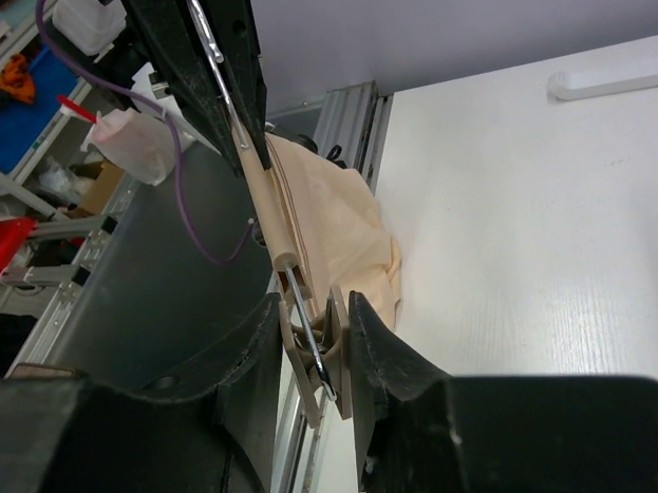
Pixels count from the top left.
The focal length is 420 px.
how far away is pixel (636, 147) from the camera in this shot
Approximately 462 mm
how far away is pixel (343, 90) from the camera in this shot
Approximately 754 mm
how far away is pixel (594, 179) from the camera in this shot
Approximately 463 mm
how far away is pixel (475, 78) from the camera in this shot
Approximately 631 mm
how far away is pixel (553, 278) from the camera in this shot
Approximately 426 mm
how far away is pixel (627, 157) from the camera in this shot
Approximately 460 mm
